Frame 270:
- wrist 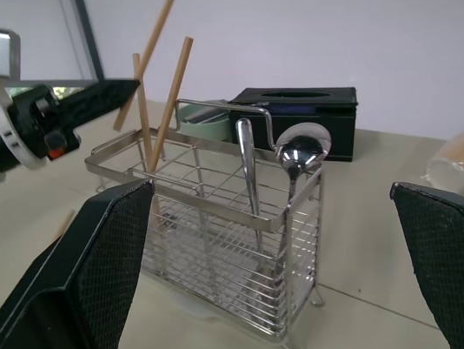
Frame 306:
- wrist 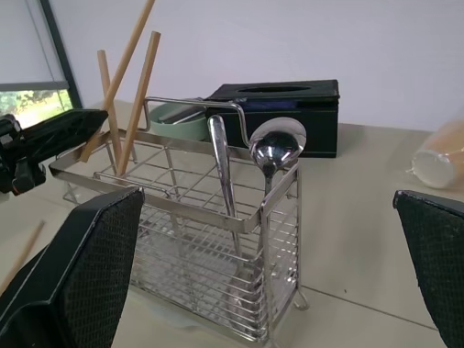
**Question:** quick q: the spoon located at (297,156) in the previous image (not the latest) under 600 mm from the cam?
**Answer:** yes

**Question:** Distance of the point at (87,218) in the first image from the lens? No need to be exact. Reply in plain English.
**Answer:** The z-distance from the camera to the point at (87,218) in the first image is 69 mm.

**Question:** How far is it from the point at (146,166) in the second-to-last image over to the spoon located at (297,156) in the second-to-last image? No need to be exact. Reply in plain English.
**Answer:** The direct distance between the point at (146,166) in the second-to-last image and the spoon located at (297,156) in the second-to-last image works out to 148 mm.

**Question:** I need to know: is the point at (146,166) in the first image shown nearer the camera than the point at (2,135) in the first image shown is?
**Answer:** no

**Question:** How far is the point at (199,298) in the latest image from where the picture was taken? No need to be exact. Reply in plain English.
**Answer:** From where the picture was taken, the point at (199,298) in the latest image is about 318 mm away.

